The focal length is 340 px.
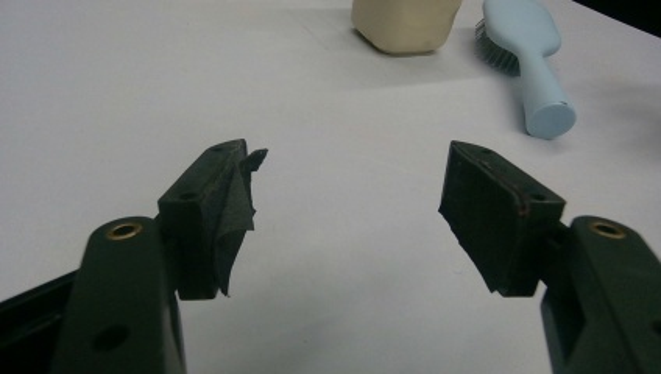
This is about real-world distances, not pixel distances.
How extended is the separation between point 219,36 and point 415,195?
0.23 m

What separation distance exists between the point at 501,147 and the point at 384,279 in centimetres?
14.8

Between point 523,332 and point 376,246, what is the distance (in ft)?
0.23

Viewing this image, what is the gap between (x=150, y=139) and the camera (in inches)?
7.60

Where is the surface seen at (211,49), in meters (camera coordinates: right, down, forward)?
(-0.100, -0.116, 0.282)

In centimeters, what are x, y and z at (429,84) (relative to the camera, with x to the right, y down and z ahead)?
(8.5, -8.8, 29.0)

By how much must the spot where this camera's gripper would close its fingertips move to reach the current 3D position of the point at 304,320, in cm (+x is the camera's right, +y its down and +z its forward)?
(-1.5, 5.7, 2.5)

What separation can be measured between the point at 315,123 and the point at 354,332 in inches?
5.45

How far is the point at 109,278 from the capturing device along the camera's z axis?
0.06 m

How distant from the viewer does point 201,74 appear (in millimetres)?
252

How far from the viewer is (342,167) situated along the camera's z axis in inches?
7.84

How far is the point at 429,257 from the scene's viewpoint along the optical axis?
16.2 centimetres

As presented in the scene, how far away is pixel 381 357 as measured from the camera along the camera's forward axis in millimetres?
127

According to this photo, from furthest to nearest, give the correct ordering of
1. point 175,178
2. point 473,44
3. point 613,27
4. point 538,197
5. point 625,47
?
point 613,27 > point 625,47 > point 473,44 > point 175,178 > point 538,197

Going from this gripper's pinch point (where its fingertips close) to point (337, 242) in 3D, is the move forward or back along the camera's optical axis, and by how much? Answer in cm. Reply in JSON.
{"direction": "forward", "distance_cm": 5.3}

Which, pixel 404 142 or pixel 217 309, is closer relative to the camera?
pixel 217 309

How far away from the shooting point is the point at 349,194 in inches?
7.28

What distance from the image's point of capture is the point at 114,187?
16.5 centimetres

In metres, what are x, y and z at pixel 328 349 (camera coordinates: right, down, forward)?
(-0.001, 0.061, 0.126)

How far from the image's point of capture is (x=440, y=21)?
30.4 centimetres

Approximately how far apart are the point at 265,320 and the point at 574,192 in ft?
0.67

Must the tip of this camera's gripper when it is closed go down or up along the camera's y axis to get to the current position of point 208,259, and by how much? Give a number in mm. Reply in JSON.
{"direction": "down", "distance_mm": 21}

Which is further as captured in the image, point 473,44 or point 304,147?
point 473,44

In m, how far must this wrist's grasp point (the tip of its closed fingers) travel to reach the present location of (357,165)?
0.10

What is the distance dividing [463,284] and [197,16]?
0.33m

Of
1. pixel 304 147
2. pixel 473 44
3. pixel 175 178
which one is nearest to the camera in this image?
pixel 175 178

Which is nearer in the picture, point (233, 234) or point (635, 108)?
point (233, 234)
